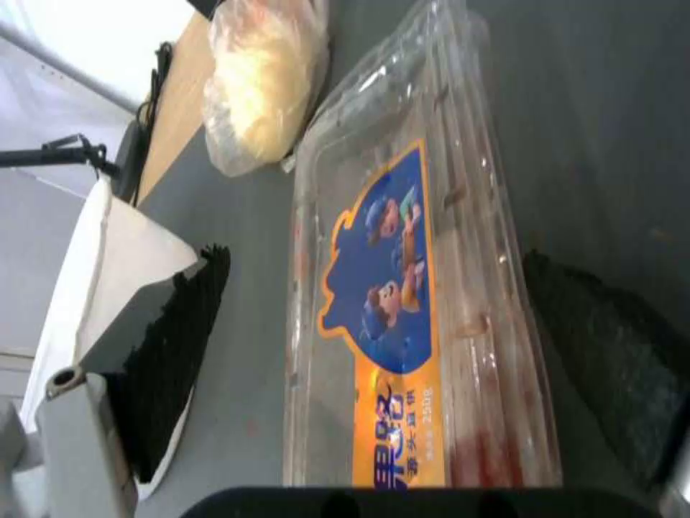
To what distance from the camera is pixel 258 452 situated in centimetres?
21.7

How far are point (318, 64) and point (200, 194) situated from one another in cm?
20.5

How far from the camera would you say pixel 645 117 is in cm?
11.4

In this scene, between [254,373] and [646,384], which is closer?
[646,384]

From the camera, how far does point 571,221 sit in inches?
4.85

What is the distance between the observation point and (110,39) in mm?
719

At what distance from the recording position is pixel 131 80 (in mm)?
803

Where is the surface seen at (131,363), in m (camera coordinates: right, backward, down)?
(-0.044, -0.071, 0.016)

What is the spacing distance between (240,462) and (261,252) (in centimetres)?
11.0

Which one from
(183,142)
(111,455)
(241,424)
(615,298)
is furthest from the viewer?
(183,142)

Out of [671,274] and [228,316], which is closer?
[671,274]

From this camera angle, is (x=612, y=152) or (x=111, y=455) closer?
(x=111, y=455)

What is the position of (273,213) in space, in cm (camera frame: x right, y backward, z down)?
(-5.5, -26.2, -2.5)

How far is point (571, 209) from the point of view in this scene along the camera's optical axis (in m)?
0.12

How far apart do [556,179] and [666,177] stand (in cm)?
3.0

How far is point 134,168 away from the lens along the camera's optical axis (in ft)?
2.22

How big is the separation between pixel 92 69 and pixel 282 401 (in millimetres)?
870

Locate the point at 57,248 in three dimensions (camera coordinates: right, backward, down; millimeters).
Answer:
(-832, -1000, -20)

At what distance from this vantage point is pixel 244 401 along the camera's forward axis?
0.24m

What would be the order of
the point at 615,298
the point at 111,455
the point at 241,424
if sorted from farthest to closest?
the point at 241,424, the point at 615,298, the point at 111,455

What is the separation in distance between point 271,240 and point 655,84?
0.21 metres

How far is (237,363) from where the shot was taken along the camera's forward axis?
0.835 ft

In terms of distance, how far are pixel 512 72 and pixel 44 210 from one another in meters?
1.29
